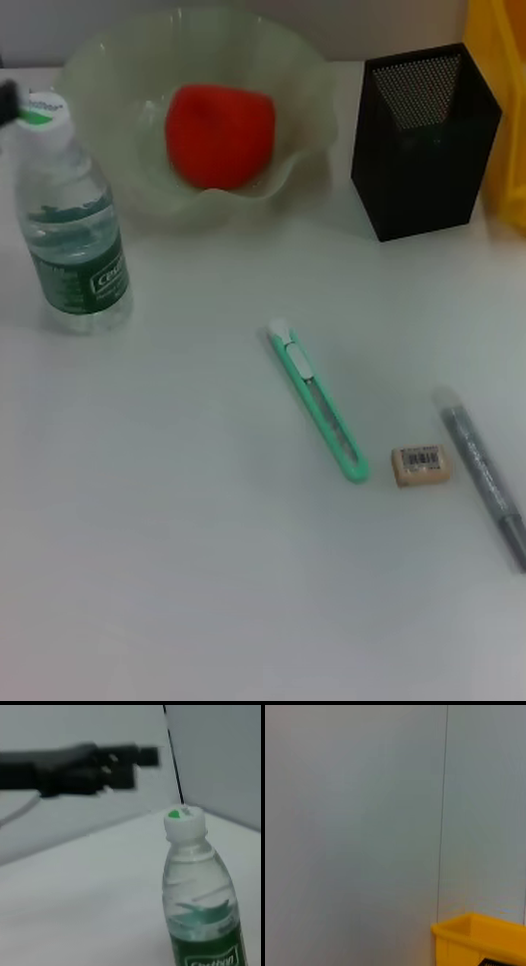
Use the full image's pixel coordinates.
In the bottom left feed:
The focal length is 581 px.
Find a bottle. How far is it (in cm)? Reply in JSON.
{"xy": [205, 922], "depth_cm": 44.6}
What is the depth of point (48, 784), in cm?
51.0
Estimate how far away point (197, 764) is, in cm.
95.1
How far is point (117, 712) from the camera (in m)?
0.96
